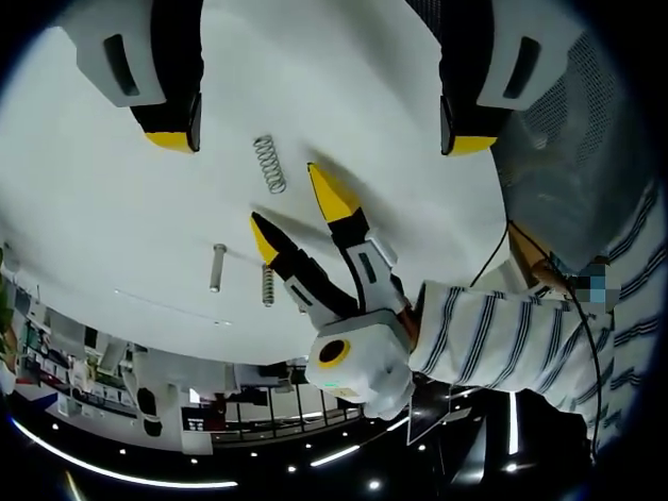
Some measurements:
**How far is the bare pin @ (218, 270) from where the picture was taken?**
23.1 cm

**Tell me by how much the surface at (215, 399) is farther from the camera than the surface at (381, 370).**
142.3 cm

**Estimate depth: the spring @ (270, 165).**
17.4 cm

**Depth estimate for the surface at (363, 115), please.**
15.5 cm

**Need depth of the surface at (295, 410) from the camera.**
461.5 cm

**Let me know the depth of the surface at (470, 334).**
19.6 cm

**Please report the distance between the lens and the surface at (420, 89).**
13.8 cm

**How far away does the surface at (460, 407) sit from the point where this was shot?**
385.6 cm

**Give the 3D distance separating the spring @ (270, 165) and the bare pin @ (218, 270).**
13.5 cm

